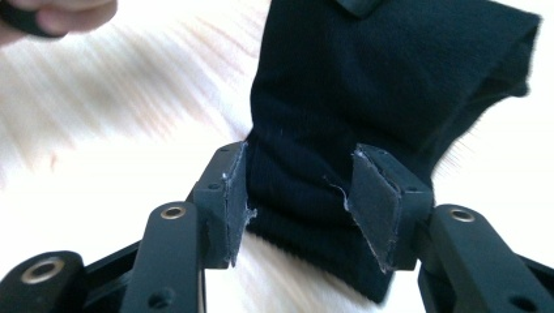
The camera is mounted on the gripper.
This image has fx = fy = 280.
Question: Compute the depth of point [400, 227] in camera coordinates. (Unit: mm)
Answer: 73 mm

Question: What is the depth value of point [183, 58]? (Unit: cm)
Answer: 18.4 cm

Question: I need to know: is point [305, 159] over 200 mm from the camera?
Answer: No

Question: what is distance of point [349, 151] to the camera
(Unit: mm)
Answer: 118 mm

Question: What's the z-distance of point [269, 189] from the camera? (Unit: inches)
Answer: 5.0 in

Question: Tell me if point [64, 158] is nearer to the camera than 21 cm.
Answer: Yes

